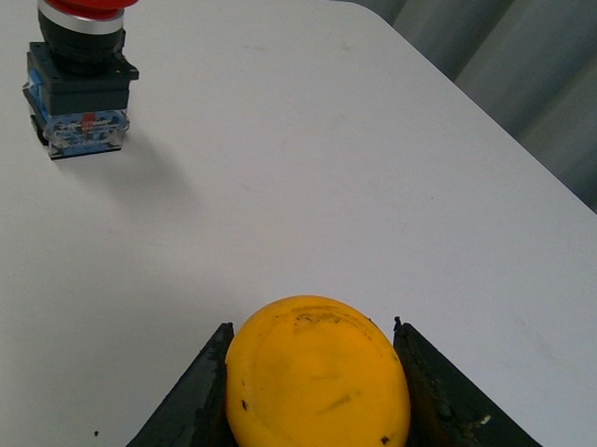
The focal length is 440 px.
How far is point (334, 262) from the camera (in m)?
0.219
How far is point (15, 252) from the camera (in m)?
0.161
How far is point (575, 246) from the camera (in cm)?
32.4
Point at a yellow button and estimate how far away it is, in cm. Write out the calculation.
Pixel: (316, 394)
Endpoints: (226, 399), (408, 395)
Size in the image = √((408 - 226)² + (399 - 395)²) = 182 px
True size ≈ 3.4 cm
Distance from the camera = focal length · true size / size in the image = 440 · 3.4 / 182 = 8.2 cm
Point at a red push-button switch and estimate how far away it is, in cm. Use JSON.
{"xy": [80, 64], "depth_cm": 16.7}
